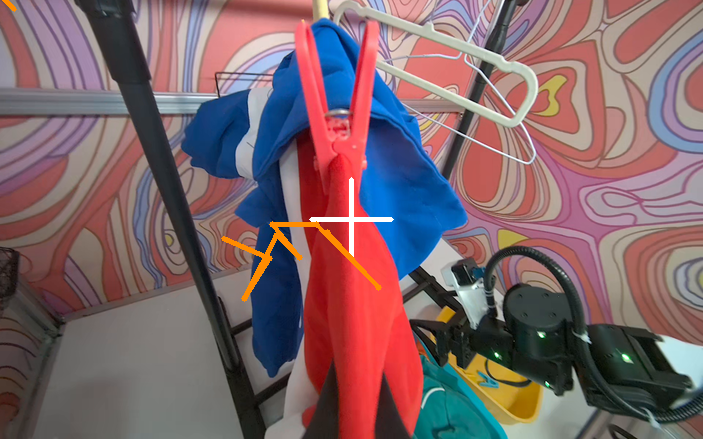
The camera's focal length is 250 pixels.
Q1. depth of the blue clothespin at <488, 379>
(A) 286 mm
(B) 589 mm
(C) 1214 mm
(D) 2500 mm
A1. B

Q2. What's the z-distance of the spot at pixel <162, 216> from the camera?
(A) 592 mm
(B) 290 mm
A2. A

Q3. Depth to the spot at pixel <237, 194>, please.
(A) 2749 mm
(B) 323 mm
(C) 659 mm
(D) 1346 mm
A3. C

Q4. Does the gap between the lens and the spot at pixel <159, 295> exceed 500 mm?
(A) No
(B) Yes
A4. B

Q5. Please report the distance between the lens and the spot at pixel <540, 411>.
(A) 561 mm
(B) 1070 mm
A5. A

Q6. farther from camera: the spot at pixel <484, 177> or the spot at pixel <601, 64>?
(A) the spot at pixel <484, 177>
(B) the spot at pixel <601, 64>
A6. A

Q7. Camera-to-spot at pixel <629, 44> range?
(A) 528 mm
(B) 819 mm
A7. A

